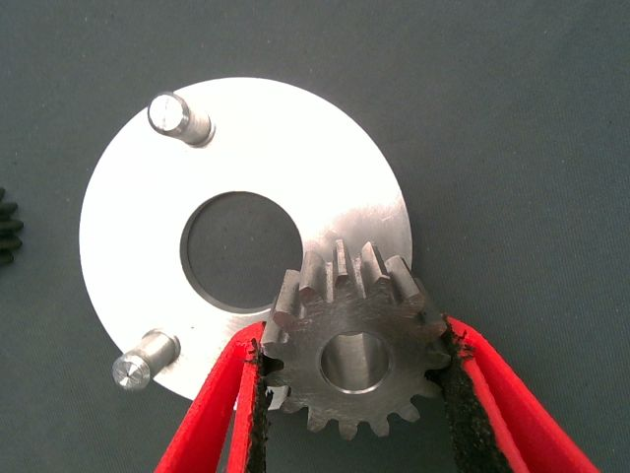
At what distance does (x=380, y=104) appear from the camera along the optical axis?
0.487ft

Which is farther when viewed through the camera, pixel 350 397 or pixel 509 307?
pixel 509 307

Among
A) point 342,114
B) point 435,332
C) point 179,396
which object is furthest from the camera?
point 179,396

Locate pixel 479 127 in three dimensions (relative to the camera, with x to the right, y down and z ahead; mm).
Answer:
(64, -45, 148)

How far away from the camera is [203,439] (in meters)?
0.067

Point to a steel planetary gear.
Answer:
(353, 360)

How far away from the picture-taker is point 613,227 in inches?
5.89

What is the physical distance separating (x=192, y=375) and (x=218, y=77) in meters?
0.123

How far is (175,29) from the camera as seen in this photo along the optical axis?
150mm

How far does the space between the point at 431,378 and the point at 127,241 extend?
0.128 meters

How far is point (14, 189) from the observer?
159mm

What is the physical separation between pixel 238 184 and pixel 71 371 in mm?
114

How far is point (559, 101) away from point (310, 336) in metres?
0.138

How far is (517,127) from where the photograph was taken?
5.79 inches

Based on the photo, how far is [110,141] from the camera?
15.5cm

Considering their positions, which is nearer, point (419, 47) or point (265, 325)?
point (265, 325)

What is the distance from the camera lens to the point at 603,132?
14.6 centimetres

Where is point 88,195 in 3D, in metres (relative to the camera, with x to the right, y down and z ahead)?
(-0.094, -0.020, 0.153)
